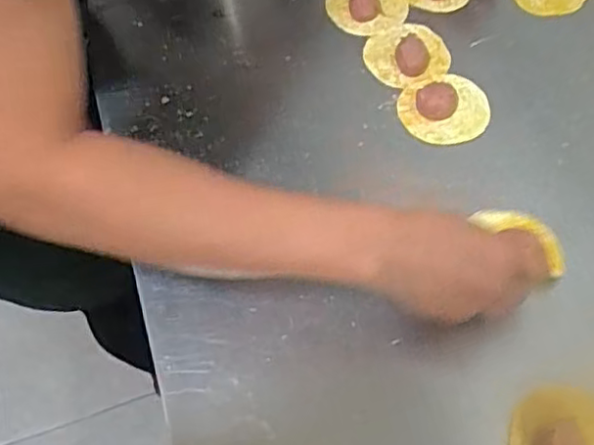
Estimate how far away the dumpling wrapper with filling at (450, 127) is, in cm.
60.2
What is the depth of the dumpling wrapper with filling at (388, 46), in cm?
63.8
